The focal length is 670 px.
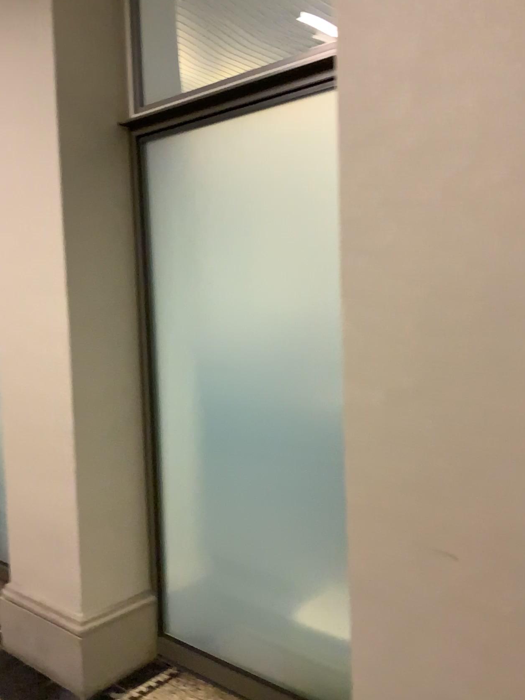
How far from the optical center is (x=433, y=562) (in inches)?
62.0

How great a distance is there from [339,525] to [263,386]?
529mm

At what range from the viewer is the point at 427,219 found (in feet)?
4.96

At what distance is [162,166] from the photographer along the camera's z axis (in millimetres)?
2594

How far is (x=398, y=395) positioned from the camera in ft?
5.25

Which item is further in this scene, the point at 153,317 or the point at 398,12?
the point at 153,317

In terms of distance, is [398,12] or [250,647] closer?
[398,12]

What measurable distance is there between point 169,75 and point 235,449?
1.43 m

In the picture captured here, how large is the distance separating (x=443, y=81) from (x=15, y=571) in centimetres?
256

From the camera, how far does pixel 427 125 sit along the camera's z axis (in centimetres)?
149

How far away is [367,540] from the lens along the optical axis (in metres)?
1.69

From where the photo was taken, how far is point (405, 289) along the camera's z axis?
1.56 meters

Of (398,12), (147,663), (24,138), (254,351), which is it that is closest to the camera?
(398,12)

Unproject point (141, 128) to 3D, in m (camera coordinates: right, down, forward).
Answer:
(-0.48, -0.88, 2.63)

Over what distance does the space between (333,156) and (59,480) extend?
1592 mm

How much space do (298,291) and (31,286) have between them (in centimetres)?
110

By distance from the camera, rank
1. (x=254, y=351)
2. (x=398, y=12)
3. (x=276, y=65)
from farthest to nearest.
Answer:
1. (x=254, y=351)
2. (x=276, y=65)
3. (x=398, y=12)

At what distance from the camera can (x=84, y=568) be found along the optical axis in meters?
2.57

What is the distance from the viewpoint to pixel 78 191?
2.53 meters

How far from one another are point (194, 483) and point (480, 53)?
179cm

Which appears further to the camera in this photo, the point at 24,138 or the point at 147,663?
the point at 147,663

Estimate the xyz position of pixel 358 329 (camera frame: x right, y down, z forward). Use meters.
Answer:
(0.24, -0.05, 1.66)

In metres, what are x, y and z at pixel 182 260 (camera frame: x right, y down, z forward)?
(-0.31, -0.34, 2.56)
